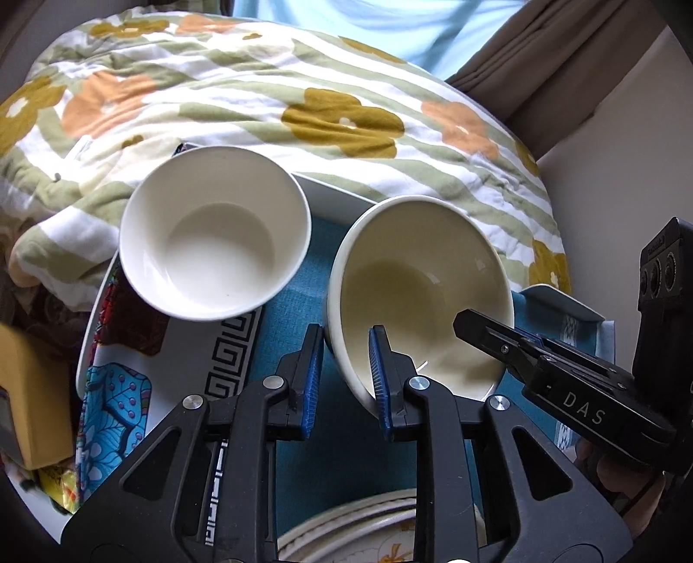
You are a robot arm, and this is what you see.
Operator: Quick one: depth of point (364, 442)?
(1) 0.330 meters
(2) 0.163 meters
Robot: 2
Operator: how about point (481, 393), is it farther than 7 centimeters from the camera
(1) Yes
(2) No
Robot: 1
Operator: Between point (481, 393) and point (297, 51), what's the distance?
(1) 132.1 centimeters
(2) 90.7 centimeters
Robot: 2
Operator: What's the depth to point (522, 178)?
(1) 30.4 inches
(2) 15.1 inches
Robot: 1
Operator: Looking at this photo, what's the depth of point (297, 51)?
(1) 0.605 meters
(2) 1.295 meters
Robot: 1
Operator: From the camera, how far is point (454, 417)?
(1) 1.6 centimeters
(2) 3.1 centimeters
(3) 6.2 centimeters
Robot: 3
